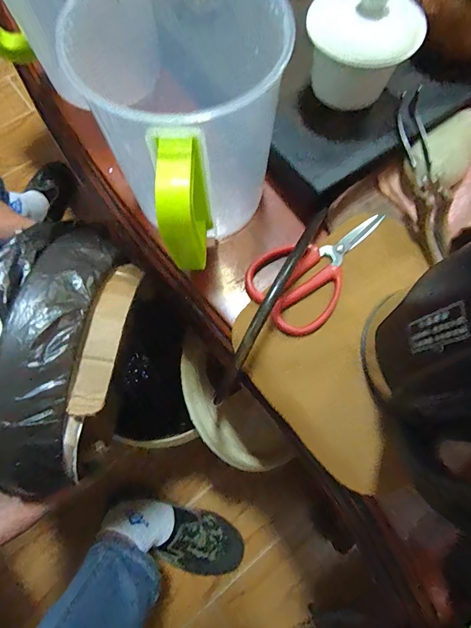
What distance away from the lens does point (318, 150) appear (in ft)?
0.99

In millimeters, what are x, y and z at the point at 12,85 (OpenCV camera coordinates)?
(-610, -625, 942)

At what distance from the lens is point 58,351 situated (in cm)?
25.0

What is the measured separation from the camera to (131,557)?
478 mm

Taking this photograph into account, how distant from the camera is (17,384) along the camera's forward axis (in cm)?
23.9

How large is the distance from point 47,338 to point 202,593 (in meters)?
0.60

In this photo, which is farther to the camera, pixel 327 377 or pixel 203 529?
pixel 203 529

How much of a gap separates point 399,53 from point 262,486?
662 millimetres

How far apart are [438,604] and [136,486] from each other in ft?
1.92

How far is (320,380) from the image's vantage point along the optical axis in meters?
0.28

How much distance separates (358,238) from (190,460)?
1.917 feet

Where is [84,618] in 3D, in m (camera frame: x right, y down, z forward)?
(-0.169, 0.341, 0.385)

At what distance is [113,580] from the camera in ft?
1.45

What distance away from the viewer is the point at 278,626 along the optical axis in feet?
1.98

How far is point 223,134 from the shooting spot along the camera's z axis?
0.27m

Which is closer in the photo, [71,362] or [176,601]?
[71,362]

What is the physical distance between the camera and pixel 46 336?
0.25m

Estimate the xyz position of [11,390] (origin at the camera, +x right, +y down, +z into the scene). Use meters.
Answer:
(-0.154, 0.053, 0.237)

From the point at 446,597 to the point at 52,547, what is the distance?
0.66 m

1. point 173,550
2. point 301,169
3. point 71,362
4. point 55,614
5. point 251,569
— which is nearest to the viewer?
point 71,362

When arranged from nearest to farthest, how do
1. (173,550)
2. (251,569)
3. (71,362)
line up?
1. (71,362)
2. (173,550)
3. (251,569)

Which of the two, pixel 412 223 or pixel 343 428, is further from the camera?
pixel 412 223

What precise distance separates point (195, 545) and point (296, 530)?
190 millimetres
